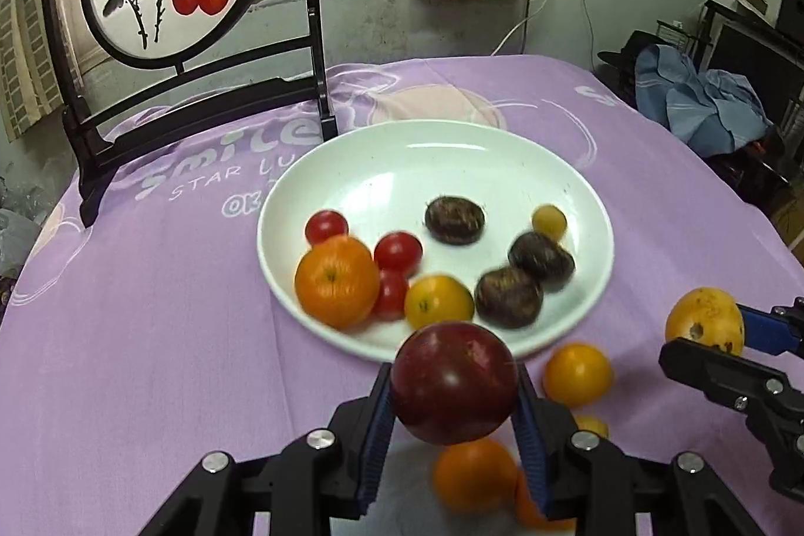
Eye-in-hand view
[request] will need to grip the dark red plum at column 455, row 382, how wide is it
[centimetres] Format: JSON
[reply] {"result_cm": 3.7}
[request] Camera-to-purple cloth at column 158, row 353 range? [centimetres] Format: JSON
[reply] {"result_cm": 18.5}
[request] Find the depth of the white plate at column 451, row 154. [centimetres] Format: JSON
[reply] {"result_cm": 32.6}
